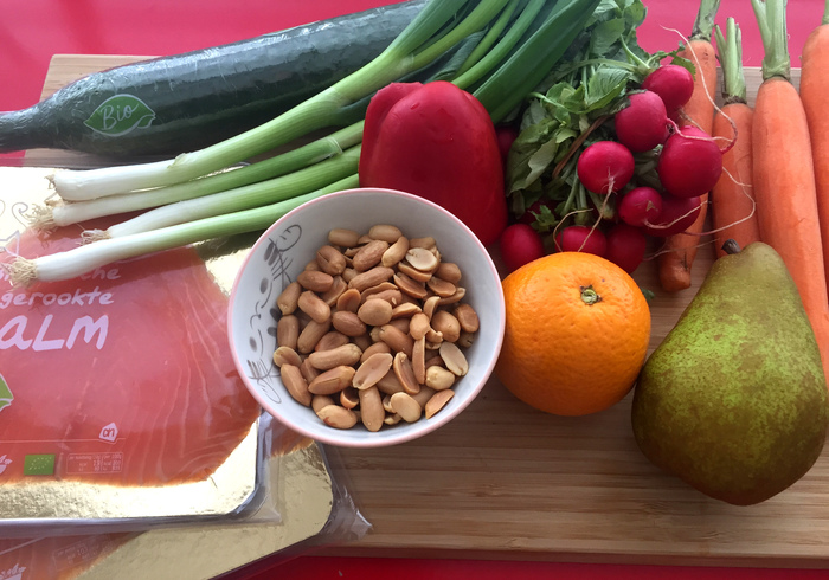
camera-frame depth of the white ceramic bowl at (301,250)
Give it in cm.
30.5
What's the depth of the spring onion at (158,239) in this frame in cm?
34.7
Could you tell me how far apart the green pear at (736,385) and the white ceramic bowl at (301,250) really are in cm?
19.6
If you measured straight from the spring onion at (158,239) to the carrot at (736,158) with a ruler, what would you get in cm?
31.6
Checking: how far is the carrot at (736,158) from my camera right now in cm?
36.9
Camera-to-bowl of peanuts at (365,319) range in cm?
28.7
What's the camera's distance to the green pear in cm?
27.4
